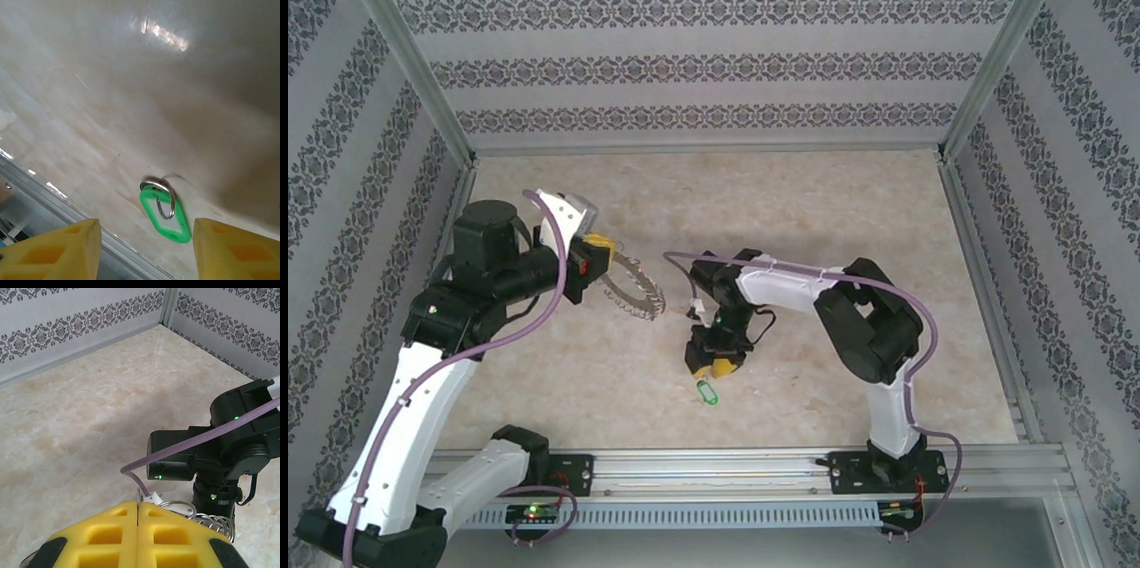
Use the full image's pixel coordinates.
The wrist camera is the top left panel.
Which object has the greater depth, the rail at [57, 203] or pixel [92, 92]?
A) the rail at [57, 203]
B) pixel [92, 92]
A)
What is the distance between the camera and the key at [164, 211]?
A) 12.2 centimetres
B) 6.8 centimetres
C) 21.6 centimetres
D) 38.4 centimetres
A)
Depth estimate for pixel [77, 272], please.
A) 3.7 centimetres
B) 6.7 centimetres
B)
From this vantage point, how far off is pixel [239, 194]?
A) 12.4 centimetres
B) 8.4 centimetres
B)
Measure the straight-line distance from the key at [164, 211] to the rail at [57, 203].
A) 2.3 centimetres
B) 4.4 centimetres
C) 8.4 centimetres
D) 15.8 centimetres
D)
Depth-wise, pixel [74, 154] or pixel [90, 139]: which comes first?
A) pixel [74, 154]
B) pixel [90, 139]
B)
